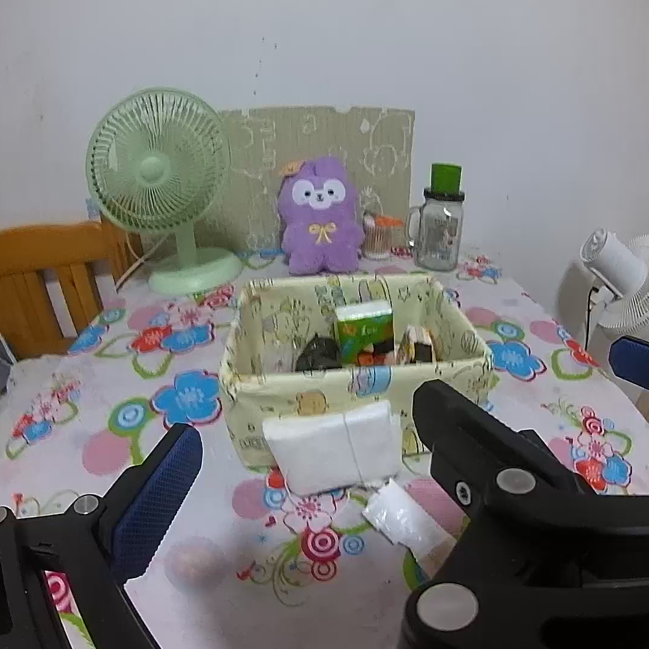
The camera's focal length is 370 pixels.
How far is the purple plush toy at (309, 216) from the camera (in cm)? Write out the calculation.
Real size ≈ 13.4 cm
Endpoints: (281, 220), (357, 212)
Size in pixels = √((357 - 281)² + (220 - 212)²) = 76 px
Depth = focal length · real size / size in pixels = 370 · 13.4 / 76 = 65.2 cm
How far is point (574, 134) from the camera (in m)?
0.672
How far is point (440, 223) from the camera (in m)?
0.608
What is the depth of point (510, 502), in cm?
5.2
